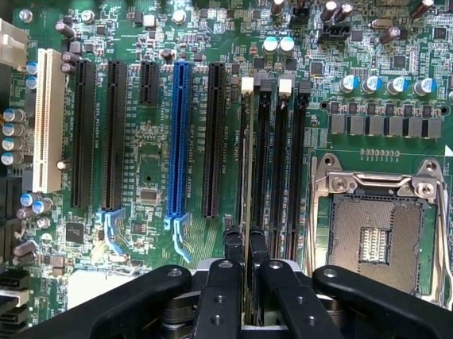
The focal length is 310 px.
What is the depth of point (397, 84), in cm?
16.9
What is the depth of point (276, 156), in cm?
18.1
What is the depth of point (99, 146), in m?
0.196
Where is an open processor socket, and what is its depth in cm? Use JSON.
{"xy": [377, 235], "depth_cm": 17.8}
